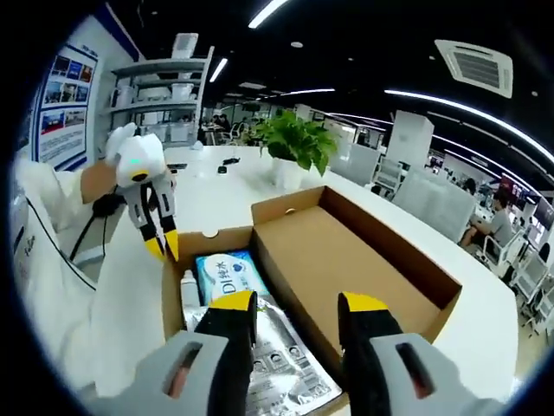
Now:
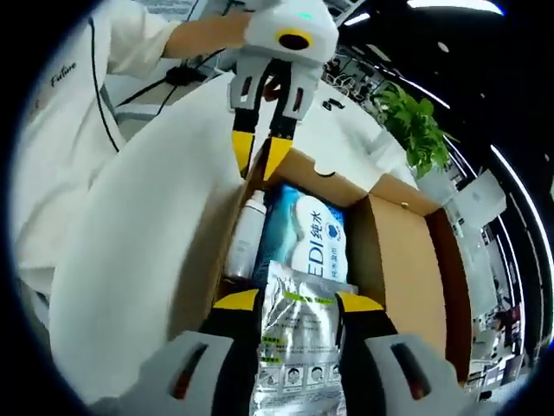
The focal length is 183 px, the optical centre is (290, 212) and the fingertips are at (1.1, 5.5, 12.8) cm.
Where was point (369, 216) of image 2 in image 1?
[260, 241]
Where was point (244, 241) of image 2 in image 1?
[188, 304]
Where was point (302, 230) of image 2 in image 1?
[213, 278]
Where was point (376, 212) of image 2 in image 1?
[264, 235]
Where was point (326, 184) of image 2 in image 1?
[220, 240]
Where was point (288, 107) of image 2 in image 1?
[163, 210]
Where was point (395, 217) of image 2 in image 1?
[285, 226]
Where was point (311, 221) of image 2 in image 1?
[217, 270]
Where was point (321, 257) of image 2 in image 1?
[233, 288]
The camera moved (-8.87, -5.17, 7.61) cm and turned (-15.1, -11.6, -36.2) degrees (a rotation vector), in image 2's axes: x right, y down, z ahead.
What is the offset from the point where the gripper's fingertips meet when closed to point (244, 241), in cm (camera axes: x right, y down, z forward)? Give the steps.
In image 1: (188, 304)
Lens distortion: too large to triangulate
Estimated depth ≈ 17.2 cm
Right of the camera ≈ -4.5 cm
Down from the camera ≈ 2.8 cm
From the fingertips = (right, down, depth) - fingertips = (-4.5, 2.8, 17.2) - (1.1, 5.5, 12.8) = (-5.6, -2.7, 4.4) cm
Between the fingers? no
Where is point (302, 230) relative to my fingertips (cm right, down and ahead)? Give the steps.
In image 1: (213, 278)
Lens distortion: too large to triangulate
Estimated depth ≈ 17.9 cm
Right of the camera = (x - centre x) · depth / focal length = (302 - 290) · 17.9 / 183 = 1.2 cm
Down from the camera = (y - centre y) · depth / focal length = (230 - 212) · 17.9 / 183 = 1.8 cm
From the fingertips = (right, down, depth) - fingertips = (1.2, 1.8, 17.9) - (1.1, 5.5, 12.8) = (0.1, -3.7, 5.1) cm
Between the fingers? no
